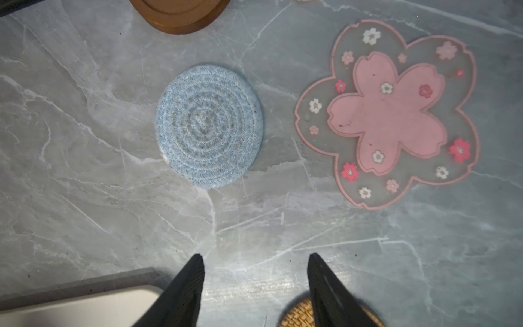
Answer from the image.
the blue-grey coaster seen at (209, 118) lateral position vs fingertips (mm; positive means right): -42
required lateral move for the pink flower-shaped coaster seen at (380, 116): right
measured fingertip distance to the brown wooden coaster seen at (173, 16) (mm): 208
the blue-grey coaster seen at (209, 118) approach depth from the fingertips (mm): 115
the pink flower-shaped coaster seen at (380, 116) offset from the jaw tips along pointing direction (mm): 99
